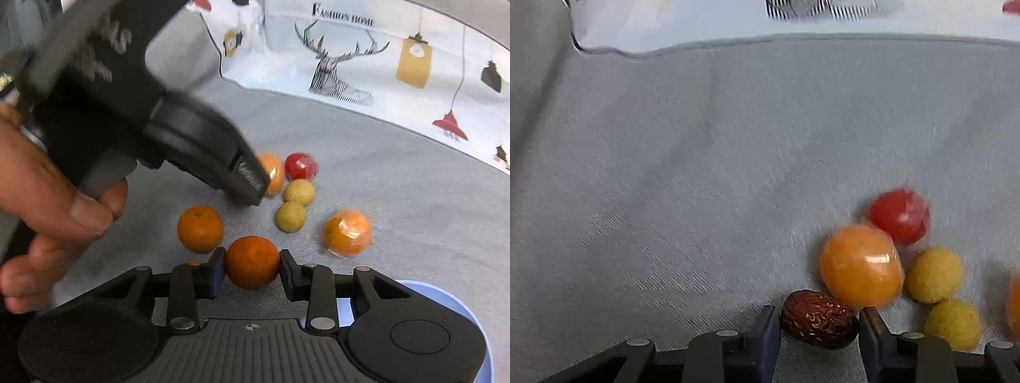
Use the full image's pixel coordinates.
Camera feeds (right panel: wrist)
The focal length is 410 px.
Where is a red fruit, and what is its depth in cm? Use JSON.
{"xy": [899, 216], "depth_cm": 19.9}
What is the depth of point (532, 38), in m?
0.191
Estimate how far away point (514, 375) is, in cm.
15.2
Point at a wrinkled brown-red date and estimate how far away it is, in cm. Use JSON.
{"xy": [817, 319], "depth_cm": 15.0}
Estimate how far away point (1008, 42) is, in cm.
32.6
